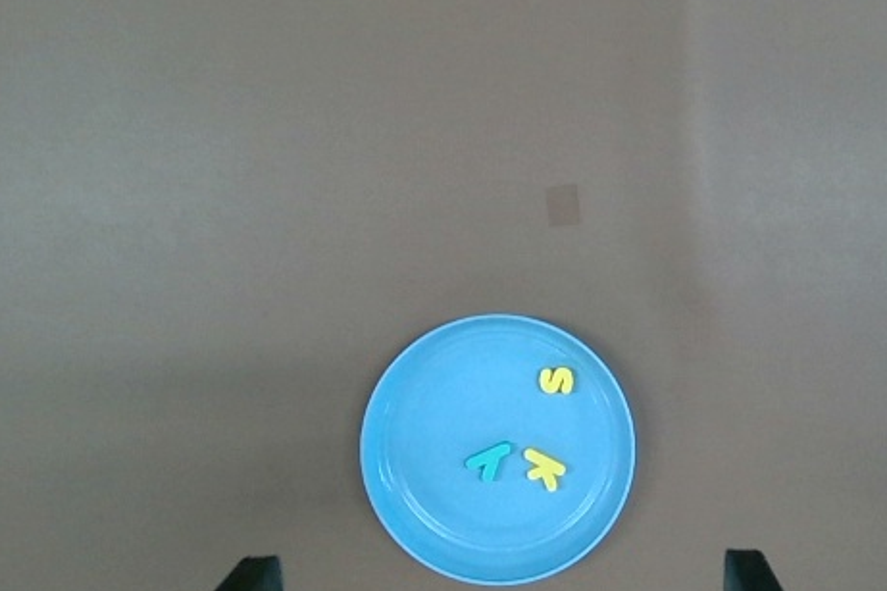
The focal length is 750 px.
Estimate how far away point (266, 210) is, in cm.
55.6
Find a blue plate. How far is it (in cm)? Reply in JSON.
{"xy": [468, 436], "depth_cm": 55.6}
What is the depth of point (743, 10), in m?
0.56
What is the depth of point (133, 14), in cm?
55.2
